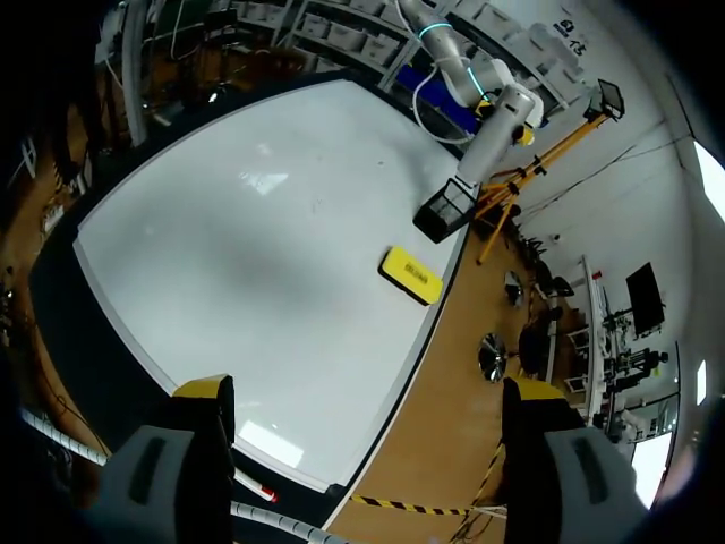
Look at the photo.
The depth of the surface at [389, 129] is 0.568 m.
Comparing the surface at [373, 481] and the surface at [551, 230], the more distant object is the surface at [551, 230].
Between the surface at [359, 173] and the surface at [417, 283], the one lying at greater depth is the surface at [359, 173].
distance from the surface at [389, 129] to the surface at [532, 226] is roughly 2.562 m
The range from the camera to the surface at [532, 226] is 2.292 m.
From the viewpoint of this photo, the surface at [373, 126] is 0.543 m away.
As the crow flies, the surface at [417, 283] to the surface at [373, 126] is 0.447 m.
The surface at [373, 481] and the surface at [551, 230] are 2.960 m apart.
